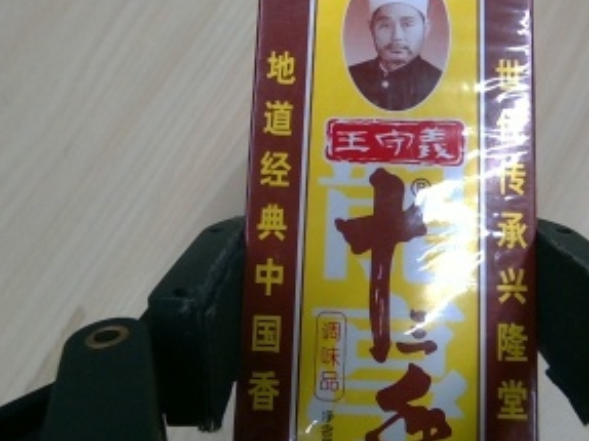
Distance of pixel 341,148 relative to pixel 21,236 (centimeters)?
19.1 centimeters.
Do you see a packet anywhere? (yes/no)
Yes.
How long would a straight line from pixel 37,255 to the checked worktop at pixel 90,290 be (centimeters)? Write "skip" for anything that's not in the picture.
skip
